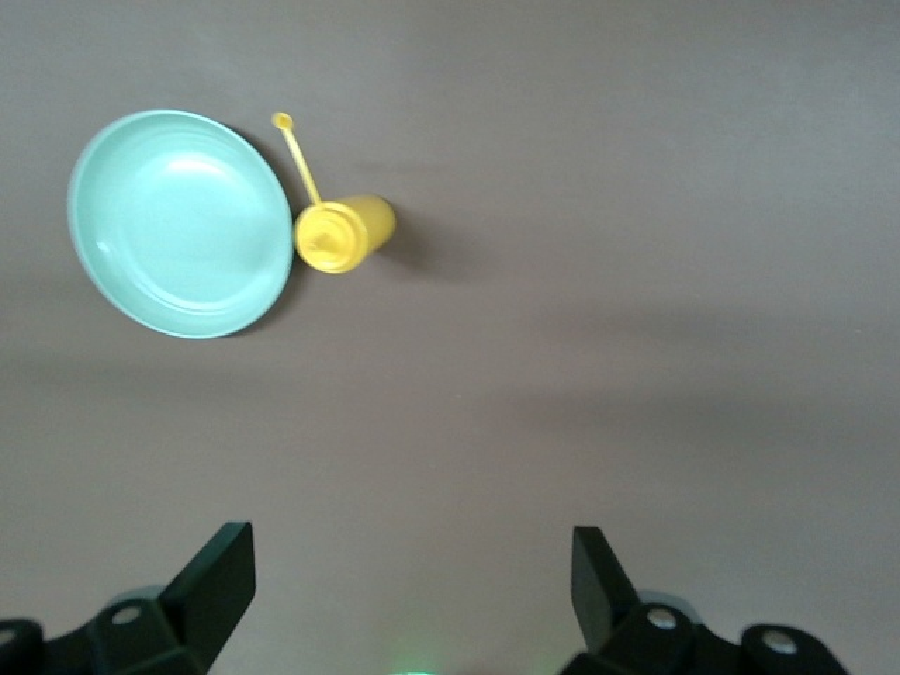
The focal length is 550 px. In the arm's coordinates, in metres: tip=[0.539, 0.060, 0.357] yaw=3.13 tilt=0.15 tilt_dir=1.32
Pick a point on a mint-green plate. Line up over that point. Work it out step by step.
Mint-green plate: pixel (179, 211)
Spot straight below the gripper: (451, 305)
Offset right in the image: about -0.248 m
Offset up in the image: about 0.090 m
Image right, in the arm's axes = (cos(yaw), sin(yaw)) = (cos(3.13), sin(3.13)) = (-1.000, 0.012)
Image up, in the arm's axes = (-sin(yaw), cos(yaw)) = (-0.012, -1.000)
Move = offset right * image right + offset up * image up = -0.248 * (-1.000, 0.012) + 0.090 * (-0.012, -1.000) = (0.247, -0.093) m
Goal = tip + move = (0.539, 0.060) + (0.247, -0.093) = (0.786, -0.033) m
Length of the move = sqrt(0.247^2 + (-0.093)^2) = 0.264 m
Lined up already (within 0.02 m)? 0.264 >= 0.02, so no
